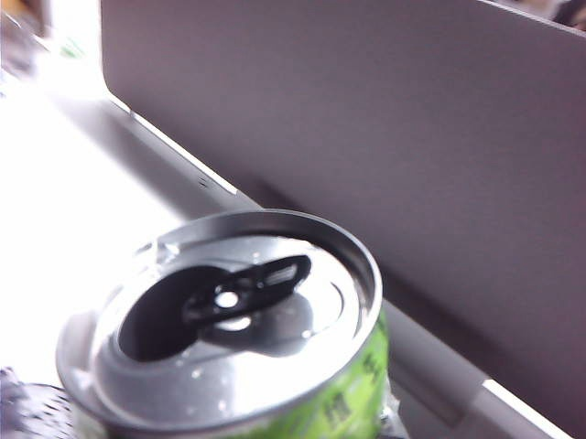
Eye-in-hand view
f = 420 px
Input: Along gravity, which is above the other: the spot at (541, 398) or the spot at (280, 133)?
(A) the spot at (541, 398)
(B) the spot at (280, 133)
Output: (B)
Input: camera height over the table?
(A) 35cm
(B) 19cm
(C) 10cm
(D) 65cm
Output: (A)
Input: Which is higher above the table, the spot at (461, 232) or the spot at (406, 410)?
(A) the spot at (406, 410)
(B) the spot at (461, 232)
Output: (B)
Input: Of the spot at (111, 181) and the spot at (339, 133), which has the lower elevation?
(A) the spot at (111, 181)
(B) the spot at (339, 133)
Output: (A)
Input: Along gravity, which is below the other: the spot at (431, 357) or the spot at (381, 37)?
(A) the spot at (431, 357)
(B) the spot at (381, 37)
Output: (A)
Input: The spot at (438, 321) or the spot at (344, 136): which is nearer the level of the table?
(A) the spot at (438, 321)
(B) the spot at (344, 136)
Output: (A)
